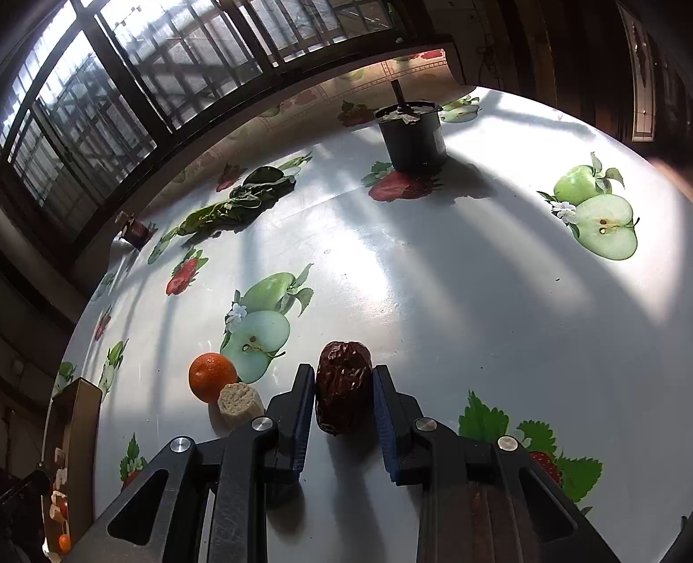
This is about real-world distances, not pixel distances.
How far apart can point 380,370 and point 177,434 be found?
0.515ft

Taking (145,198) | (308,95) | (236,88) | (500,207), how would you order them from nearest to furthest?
(500,207)
(308,95)
(236,88)
(145,198)

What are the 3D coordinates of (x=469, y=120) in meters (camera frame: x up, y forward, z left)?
(0.201, 0.269, -0.152)

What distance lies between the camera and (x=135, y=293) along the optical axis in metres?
0.335

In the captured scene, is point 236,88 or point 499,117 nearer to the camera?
point 499,117

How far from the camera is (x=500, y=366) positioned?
0.108 meters

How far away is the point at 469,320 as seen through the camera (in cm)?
12.9

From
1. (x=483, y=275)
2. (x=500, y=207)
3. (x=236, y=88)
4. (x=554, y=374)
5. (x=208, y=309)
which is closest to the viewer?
(x=554, y=374)

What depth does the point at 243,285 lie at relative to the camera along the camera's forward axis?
0.219 meters

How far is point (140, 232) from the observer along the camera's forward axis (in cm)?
49.6

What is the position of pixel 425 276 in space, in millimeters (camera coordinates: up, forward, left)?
(3, 157, -47)

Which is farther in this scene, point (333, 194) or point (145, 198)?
point (145, 198)

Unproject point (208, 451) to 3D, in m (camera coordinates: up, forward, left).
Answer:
(-0.048, 0.060, 0.040)

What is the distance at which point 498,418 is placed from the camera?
9.3 cm

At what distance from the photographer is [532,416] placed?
87 mm

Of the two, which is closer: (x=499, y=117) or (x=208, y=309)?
(x=208, y=309)

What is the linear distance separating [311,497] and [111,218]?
1689mm

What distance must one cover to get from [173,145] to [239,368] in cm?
137.5

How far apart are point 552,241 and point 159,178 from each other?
1.416 metres

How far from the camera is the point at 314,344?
156 millimetres

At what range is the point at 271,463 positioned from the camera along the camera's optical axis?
0.194 ft

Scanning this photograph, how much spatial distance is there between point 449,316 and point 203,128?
124.5cm

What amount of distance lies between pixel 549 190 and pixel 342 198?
0.185 meters
